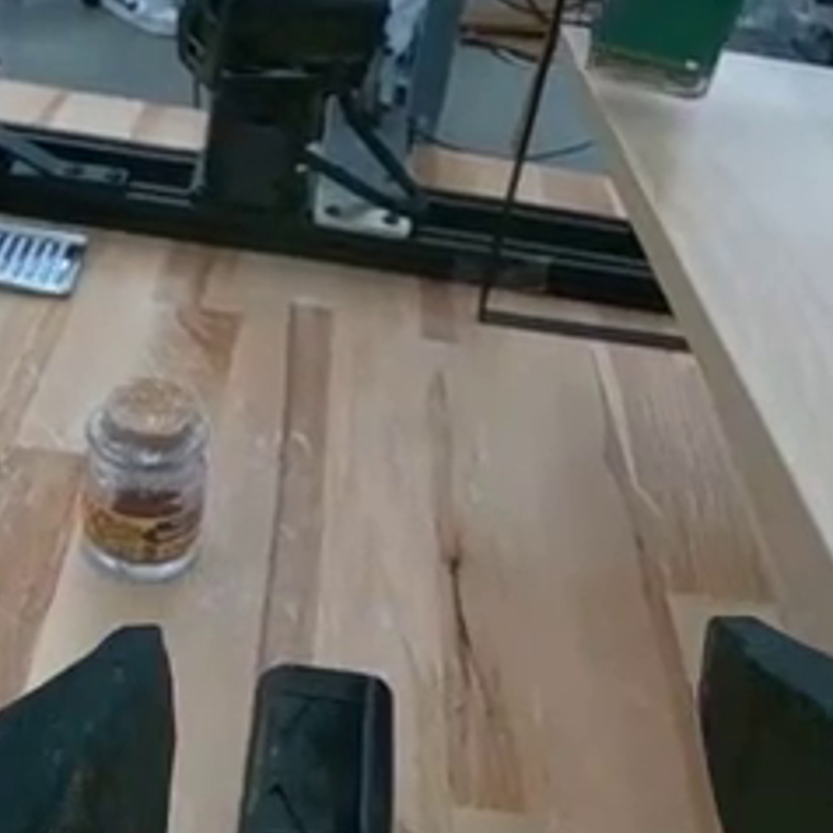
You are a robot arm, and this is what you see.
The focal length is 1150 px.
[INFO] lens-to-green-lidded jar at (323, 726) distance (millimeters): 249
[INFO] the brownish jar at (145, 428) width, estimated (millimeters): 38
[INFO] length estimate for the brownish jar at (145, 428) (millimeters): 68
